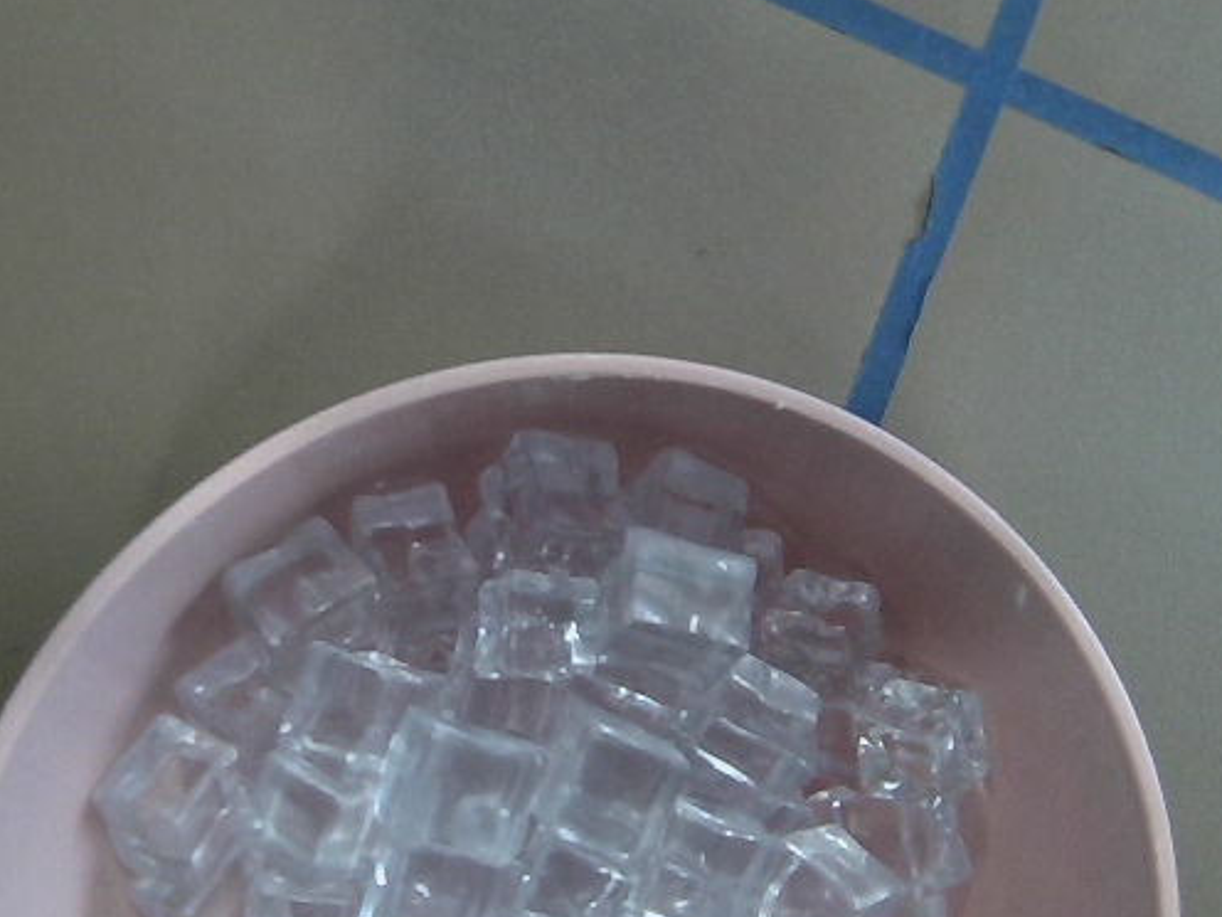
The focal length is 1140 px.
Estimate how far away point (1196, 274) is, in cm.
29.3
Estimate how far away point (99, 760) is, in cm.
21.6
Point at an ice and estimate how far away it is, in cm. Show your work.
Pixel: (457, 782)
Endpoints: (386, 771), (531, 807)
Apparent span = sqrt((531 - 386)^2 + (807 - 771)^2) = 149 px
Physical span: about 2.9 cm
Depth = focal length * physical span / apparent span = 1140 * 2.9 / 149 = 22.2 cm
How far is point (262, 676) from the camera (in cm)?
22.3
